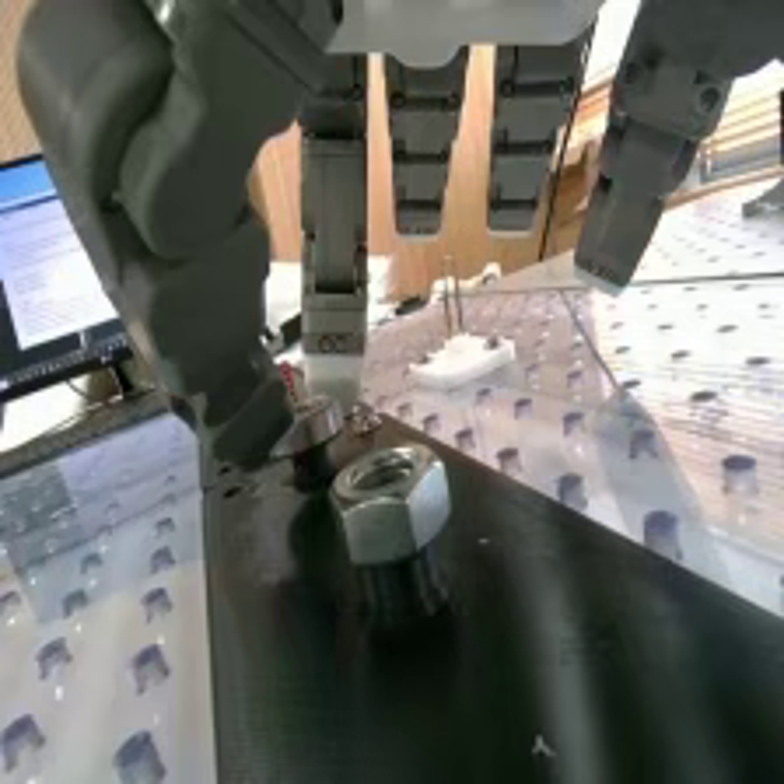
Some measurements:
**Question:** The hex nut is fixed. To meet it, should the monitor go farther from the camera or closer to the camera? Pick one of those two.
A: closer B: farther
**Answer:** A: closer

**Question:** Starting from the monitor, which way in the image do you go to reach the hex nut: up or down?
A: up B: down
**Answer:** B: down

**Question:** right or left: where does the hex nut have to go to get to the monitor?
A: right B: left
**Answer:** B: left

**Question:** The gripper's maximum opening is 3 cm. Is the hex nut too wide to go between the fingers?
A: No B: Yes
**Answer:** A: No

